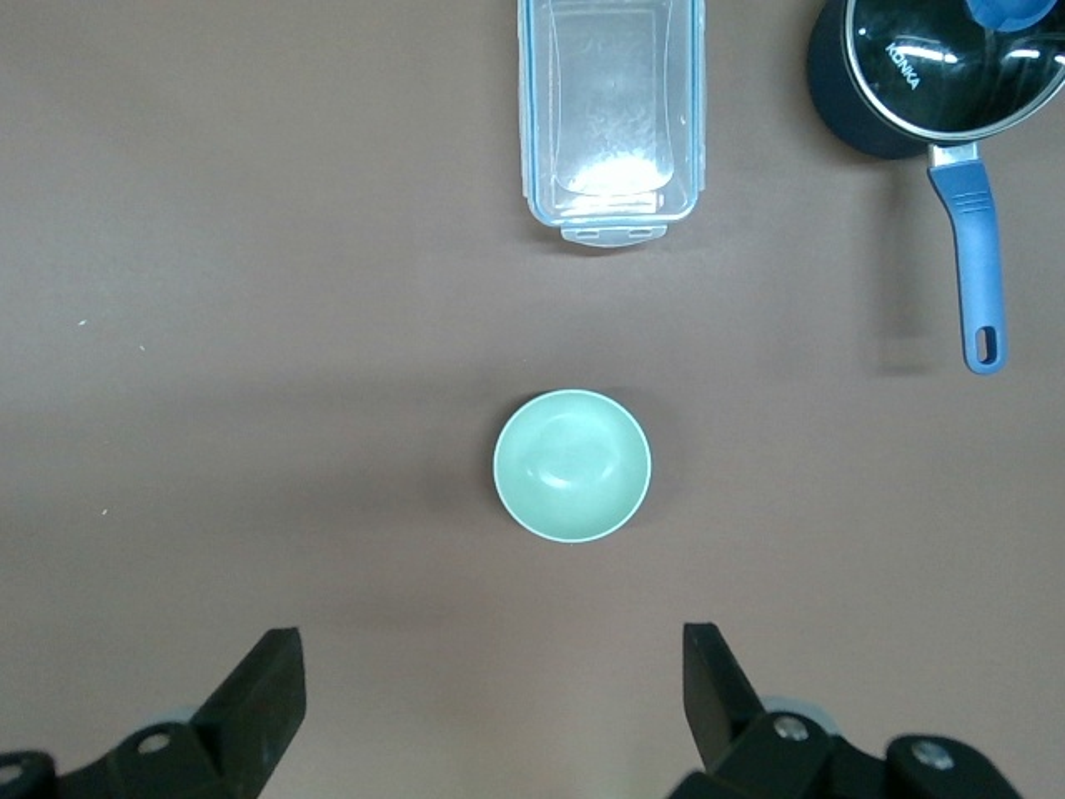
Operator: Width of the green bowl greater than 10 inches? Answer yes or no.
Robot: no
